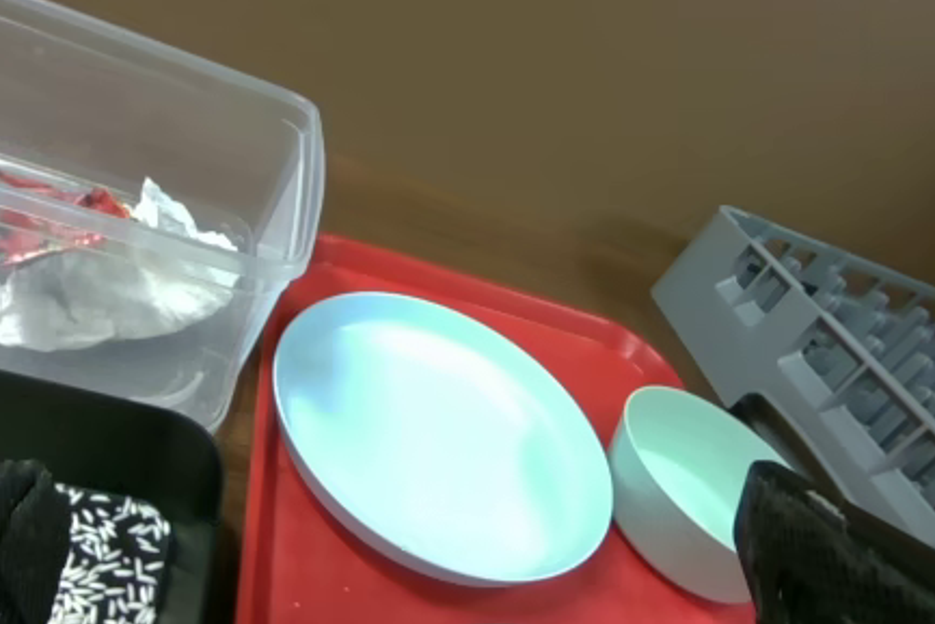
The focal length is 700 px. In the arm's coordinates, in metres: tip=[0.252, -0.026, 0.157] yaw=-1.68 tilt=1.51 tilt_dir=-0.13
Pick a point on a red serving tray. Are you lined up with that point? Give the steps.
Red serving tray: pixel (322, 590)
Where the gripper would land if lowered vertically: below the image
Offset right in the image ≈ 0.040 m
Offset up in the image ≈ 0.103 m
Image right, in the arm's axes = (cos(yaw), sin(yaw)) = (cos(-1.68), sin(-1.68)) = (-0.109, -0.994)
Image up, in the arm's axes = (-sin(yaw), cos(yaw)) = (0.994, -0.109)
Move = offset right × image right + offset up × image up = 0.040 × (-0.109, -0.994) + 0.103 × (0.994, -0.109) = (0.098, -0.051) m
New position = tip + move = (0.252, -0.026) + (0.098, -0.051) = (0.350, -0.077) m
Length of the move = √(0.098² + (-0.051)²) = 0.110 m
Lined up (within 0.02 m)? 0.110 ≥ 0.02, so no
